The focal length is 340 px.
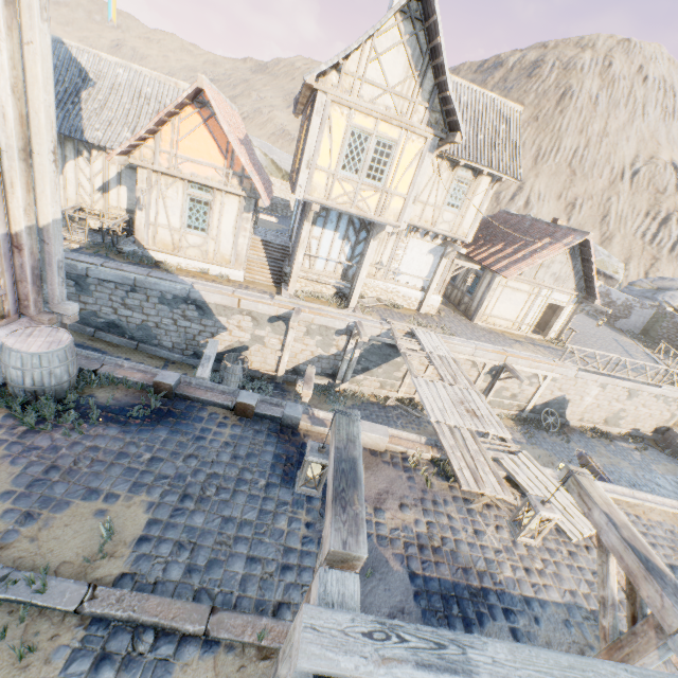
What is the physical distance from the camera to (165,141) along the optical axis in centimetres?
1148

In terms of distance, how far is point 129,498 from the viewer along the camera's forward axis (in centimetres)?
507

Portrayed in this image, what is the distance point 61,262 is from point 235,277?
24.2ft

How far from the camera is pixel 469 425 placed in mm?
9062

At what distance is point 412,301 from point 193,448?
13.8 metres

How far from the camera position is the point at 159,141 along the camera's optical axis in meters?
11.4

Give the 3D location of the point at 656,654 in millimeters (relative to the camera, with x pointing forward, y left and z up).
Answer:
(2674, -2503, -2486)

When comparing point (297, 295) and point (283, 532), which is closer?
point (283, 532)

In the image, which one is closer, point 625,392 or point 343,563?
point 343,563

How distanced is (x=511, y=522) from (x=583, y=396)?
17.4m

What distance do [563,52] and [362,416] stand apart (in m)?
103

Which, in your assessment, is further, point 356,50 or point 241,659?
point 356,50

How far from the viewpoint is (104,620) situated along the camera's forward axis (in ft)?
12.5

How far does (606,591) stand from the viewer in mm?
3135

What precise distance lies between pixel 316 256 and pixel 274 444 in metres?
9.46

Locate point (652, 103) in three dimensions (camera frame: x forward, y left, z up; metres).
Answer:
(66.81, -61.70, 46.46)

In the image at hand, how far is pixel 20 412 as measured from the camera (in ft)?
18.6

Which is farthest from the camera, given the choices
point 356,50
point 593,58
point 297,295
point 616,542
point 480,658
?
point 593,58

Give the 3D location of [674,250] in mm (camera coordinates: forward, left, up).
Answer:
(48844, -48310, 12745)

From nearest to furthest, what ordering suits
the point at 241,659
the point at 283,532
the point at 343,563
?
the point at 343,563, the point at 241,659, the point at 283,532

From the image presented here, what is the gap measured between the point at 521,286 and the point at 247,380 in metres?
15.0

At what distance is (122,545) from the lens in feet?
14.8

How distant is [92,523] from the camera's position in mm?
4633
